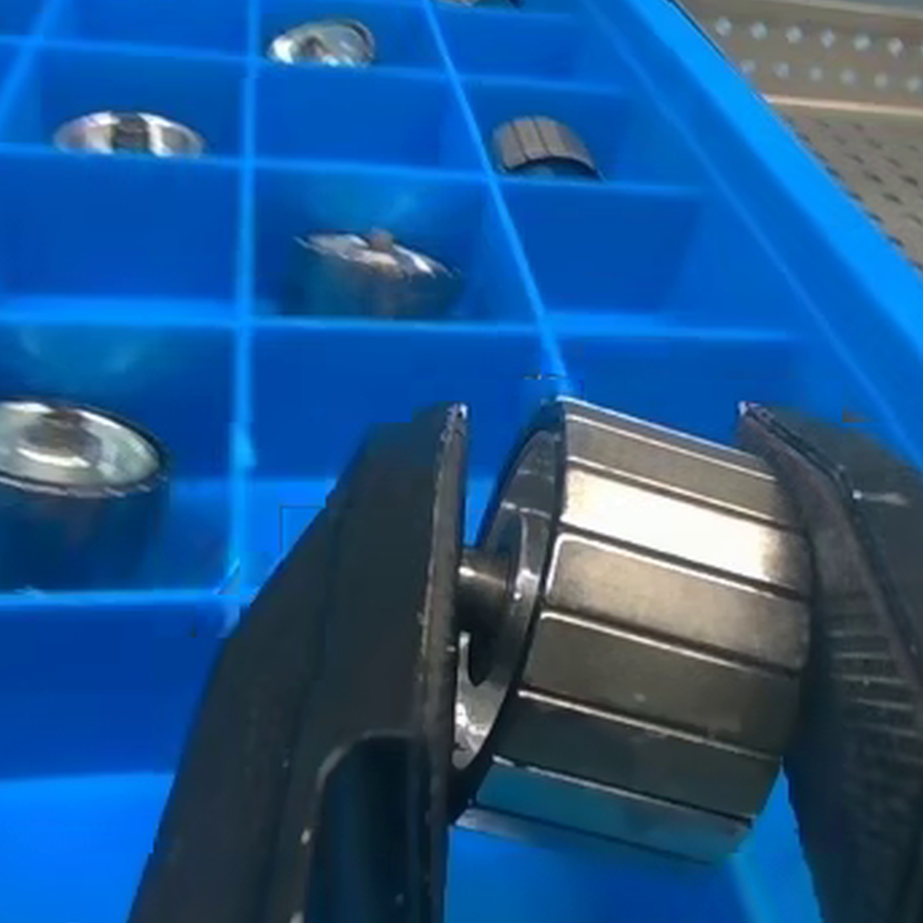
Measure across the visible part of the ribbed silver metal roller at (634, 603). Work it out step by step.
Physical span ≈ 3.1 cm
Edge pixels: (601, 838), (659, 428)
Apparent span = sqrt((659 - 601)^2 + (838 - 428)^2) = 414 px
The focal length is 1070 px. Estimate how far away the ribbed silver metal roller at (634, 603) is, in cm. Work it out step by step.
Depth = focal length * physical span / apparent span = 1070 * 3.1 / 414 = 8.0 cm
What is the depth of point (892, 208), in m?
0.345
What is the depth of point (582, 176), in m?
0.256
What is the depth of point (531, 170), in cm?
25.2
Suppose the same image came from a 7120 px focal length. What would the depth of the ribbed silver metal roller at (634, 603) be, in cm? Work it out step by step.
Depth = focal length * physical span / apparent span = 7120 * 3.1 / 414 = 53.3 cm
